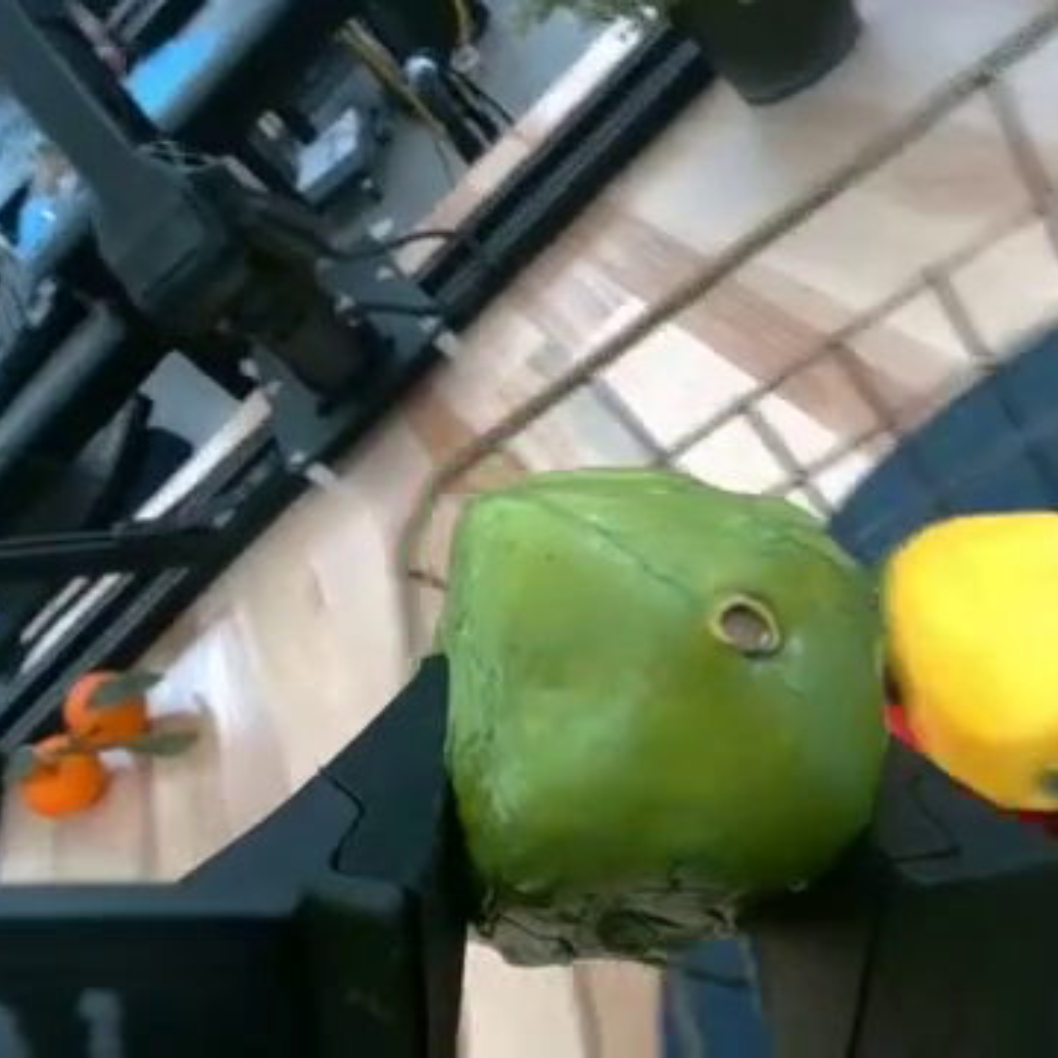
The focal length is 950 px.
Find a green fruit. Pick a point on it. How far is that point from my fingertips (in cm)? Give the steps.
Where the fingertips would meet: pixel (587, 700), depth ≈ 10.9 cm
Green fruit: pixel (659, 627), depth ≈ 6.9 cm
Forward = object depth - fingertip depth = 6.9 - 10.9 = -4.0 cm
Right of the fingertips ≈ 0.1 cm
Down from the fingertips ≈ -1.2 cm
Total distance = √(forward² + right² + down²) = √((-4.0)² + 0.1² + (-1.2)²) = 4.2 cm
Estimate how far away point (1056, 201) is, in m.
0.33
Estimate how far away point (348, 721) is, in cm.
42.9
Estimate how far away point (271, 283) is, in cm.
52.0
